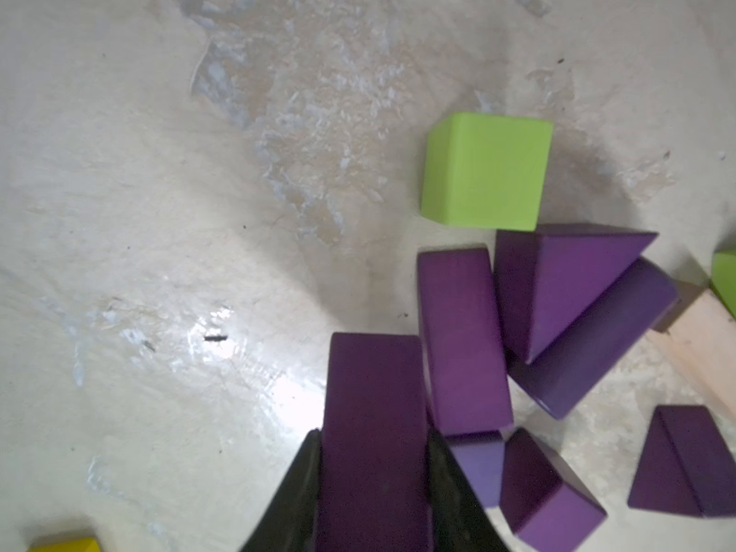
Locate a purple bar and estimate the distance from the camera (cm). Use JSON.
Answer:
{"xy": [373, 382], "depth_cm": 9.3}

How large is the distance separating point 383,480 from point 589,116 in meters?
0.138

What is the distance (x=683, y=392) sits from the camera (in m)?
0.149

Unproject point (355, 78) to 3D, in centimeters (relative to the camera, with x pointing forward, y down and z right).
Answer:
(10.7, -6.5, -0.4)

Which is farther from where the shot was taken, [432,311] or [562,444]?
[562,444]

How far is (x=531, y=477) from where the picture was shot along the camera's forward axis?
0.129 metres

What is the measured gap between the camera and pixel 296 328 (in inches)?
5.00

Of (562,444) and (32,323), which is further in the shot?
(562,444)

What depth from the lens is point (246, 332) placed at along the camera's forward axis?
126 mm

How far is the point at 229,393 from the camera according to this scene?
0.132 meters

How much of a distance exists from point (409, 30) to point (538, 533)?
0.185m

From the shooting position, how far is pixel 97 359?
0.408 feet

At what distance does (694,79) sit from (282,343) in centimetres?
18.9

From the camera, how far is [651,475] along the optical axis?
0.150 meters

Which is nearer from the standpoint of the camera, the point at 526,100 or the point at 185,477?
the point at 526,100

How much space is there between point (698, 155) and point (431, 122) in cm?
11.2

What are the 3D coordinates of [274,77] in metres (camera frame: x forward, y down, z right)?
(0.105, -0.064, -0.032)

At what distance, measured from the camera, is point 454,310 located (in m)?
0.114
